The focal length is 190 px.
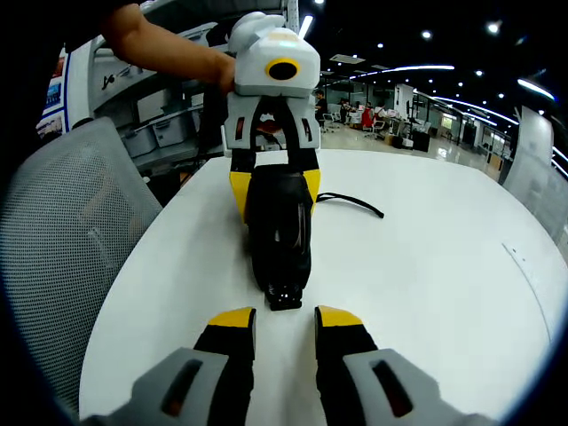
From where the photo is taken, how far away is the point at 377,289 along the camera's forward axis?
141 millimetres

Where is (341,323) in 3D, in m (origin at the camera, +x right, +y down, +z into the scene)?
(0.028, 0.055, 0.085)

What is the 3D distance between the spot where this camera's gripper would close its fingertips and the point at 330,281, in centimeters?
4.4

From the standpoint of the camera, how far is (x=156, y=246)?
0.191 m

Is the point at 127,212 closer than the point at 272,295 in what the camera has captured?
No

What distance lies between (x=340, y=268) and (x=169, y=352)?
0.541 ft

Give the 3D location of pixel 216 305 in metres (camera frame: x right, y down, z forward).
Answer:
(-0.059, 0.070, 0.134)

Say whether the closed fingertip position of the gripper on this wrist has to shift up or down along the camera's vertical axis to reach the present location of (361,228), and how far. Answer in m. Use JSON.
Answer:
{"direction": "up", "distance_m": 0.051}

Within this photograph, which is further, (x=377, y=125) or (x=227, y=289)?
(x=377, y=125)

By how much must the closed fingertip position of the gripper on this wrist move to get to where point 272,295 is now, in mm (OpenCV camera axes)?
(-15, -5, 6)

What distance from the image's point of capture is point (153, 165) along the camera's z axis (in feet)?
3.180

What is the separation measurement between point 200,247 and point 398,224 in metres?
0.244

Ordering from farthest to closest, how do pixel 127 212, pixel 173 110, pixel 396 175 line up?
pixel 173 110 > pixel 396 175 > pixel 127 212

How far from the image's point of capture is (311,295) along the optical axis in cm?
14.2

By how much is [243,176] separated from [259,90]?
8.4 cm

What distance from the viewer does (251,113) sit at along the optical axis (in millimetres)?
154

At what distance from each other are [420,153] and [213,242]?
471.6 cm

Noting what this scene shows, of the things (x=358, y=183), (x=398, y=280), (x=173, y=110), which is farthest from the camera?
(x=173, y=110)

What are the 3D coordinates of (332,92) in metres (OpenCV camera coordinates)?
(1.417, -4.054, 4.891)

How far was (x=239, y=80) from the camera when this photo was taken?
4.98 inches

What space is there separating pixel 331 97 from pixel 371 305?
6.395 m

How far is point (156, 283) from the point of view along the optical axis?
5.77 inches

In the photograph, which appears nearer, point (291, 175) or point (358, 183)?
point (291, 175)

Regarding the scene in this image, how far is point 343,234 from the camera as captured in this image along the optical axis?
20.4cm

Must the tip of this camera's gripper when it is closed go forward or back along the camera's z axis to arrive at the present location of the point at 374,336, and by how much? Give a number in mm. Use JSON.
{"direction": "back", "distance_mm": 19}

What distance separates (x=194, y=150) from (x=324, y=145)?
2.834 metres

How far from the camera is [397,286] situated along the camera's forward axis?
0.141 m
